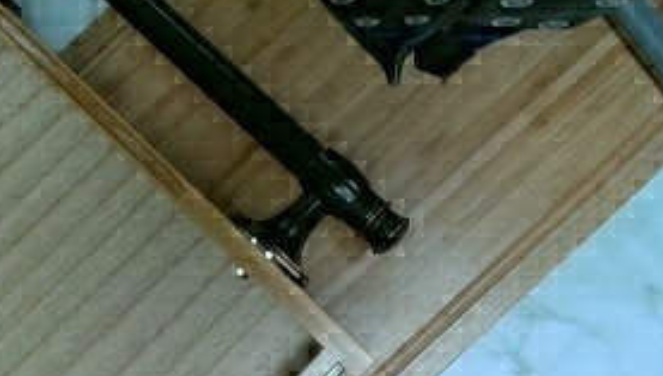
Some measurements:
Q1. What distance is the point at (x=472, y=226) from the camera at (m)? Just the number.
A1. 0.431

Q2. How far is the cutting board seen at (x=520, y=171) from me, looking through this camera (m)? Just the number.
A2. 0.435

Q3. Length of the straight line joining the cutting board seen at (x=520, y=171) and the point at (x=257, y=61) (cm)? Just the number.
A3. 16.8

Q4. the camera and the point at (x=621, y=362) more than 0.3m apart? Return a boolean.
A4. true

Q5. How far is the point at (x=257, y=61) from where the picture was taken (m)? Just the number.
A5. 0.448

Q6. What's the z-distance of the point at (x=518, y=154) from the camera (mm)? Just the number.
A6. 436

